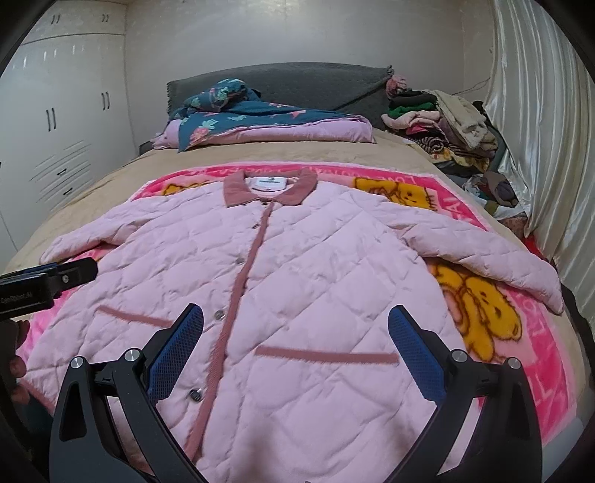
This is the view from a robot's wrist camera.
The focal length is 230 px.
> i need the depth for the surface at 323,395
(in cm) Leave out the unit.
15.7
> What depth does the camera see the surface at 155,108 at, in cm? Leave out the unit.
184.0
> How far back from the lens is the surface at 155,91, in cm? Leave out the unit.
171.9
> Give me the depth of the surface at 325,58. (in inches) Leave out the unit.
62.5
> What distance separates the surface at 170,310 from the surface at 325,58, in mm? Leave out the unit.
2296
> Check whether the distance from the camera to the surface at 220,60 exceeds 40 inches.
Yes
